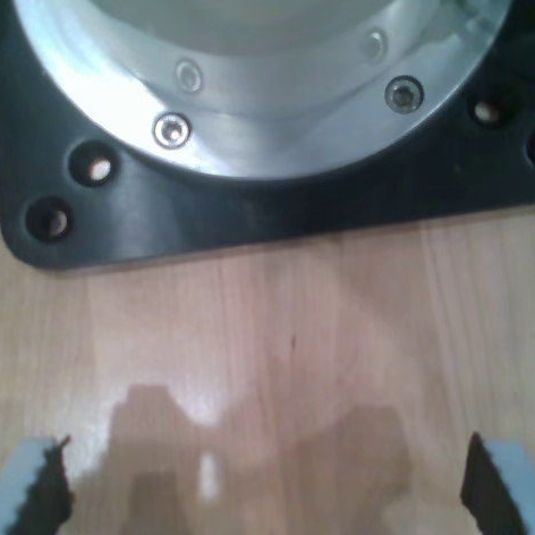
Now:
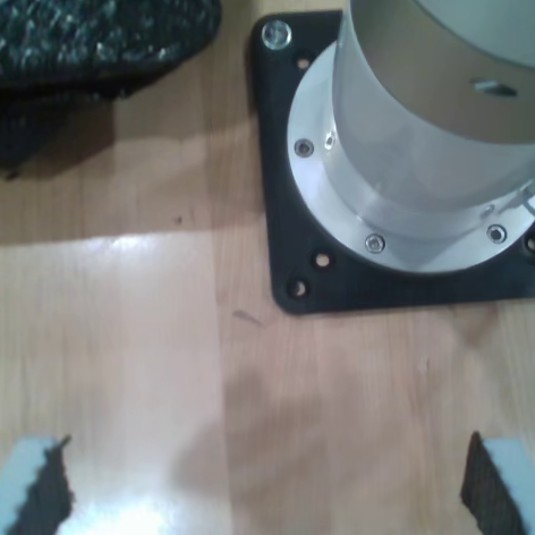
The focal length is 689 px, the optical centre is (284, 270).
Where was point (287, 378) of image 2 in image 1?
[41, 382]
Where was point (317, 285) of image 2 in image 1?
[86, 214]
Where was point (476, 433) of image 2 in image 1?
[381, 464]
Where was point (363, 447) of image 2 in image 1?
[176, 497]
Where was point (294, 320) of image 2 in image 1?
[52, 278]
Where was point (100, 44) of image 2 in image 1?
out of view
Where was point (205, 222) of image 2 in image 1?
out of view
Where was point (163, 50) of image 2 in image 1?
out of view
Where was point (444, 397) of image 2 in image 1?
[323, 401]
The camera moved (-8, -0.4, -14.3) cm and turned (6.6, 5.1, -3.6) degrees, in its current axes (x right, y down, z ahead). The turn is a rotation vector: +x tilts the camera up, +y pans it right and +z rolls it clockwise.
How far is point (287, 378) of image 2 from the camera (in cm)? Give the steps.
Same point in image 1: (41, 382)
Lens distortion: small
Without the rotation = (41, 382) rotated by (-6.6, -5.1, 3.6) degrees = (-47, 453)
Disparity in x = -47 - 287 = -334 px
Pixels from centre = -47 - 284 = -331 px
Depth = (focal length * move right - pixels from centre * move ahead) / disparity = (689 * (-8) - (-331) * (-14.3)) / (-334) = (-5512 - 4733.3) / (-334) = -10245.3 / (-334) = 30.7 cm
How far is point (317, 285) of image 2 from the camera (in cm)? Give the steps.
Same point in image 1: (86, 214)
Lens distortion: small
Without the rotation = (86, 214) rotated by (-6.6, -5.1, 3.6) degrees = (20, 278)
Disparity in x = 20 - 317 = -297 px
Pixels from centre = 20 - 284 = -264 px
Depth = (focal length * move right - pixels from centre * move ahead) / disparity = (689 * (-8) - (-264) * (-14.3)) / (-297) = (-5512 - 3775.2) / (-297) = -9287.2 / (-297) = 31.3 cm
